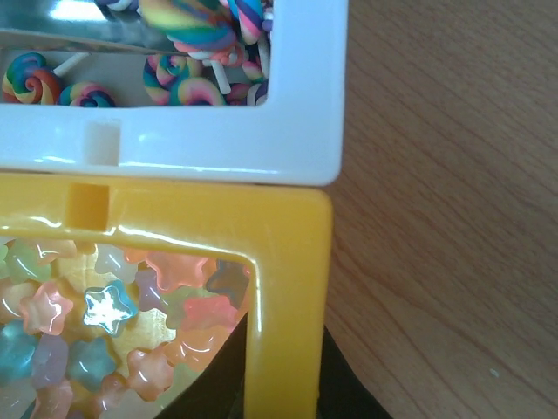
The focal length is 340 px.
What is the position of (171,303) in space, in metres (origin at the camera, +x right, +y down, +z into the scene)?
(-0.036, 0.031, 0.114)

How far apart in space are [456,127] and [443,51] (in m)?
0.03

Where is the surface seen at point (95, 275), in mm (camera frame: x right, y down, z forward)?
(-66, 24, 121)

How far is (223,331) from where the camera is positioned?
0.361 feet

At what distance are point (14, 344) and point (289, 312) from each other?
0.12m

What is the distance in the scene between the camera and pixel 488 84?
0.358ft

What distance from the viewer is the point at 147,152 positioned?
0.07m

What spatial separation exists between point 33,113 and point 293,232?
61mm

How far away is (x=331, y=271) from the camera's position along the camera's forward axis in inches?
4.65

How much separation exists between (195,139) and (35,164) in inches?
1.42

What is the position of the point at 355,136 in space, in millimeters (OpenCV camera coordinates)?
(26, -25, 117)

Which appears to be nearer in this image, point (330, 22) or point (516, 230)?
point (330, 22)

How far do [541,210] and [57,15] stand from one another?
6.38 inches

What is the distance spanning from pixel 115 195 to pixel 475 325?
0.370 feet

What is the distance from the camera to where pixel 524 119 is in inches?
4.22

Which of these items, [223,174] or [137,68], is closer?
[223,174]

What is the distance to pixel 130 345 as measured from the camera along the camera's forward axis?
0.12 m

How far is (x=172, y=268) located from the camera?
4.43 inches

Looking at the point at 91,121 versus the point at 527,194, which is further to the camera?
the point at 527,194

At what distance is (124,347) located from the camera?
119 millimetres

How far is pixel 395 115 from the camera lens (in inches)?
4.50
